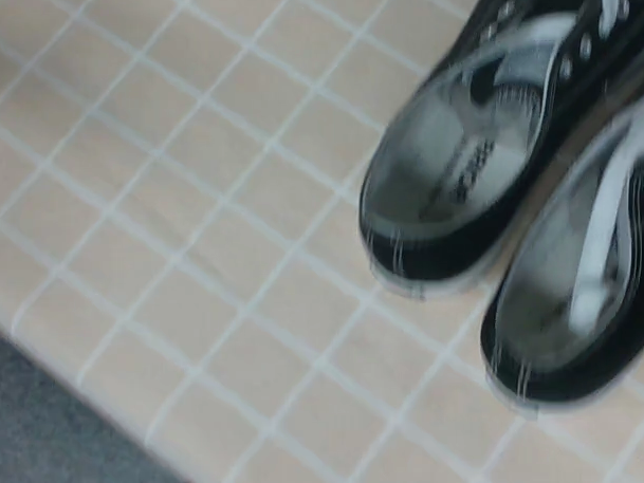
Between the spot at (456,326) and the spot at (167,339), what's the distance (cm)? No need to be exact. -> It comes to 15cm.
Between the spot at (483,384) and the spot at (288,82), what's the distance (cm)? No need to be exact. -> It comes to 20cm.
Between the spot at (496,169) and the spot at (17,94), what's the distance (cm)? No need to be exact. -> It comes to 30cm.
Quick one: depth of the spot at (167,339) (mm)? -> It's about 508mm away.
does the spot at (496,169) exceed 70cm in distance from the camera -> no
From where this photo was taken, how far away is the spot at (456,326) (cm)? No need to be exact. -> About 47cm from the camera.
